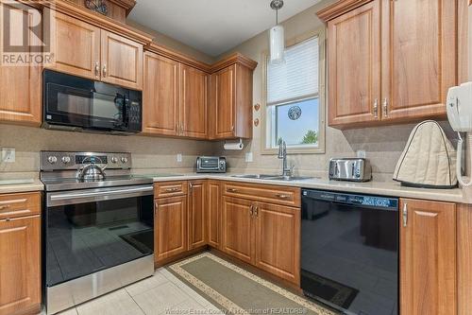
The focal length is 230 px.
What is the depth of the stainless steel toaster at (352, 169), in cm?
195.8
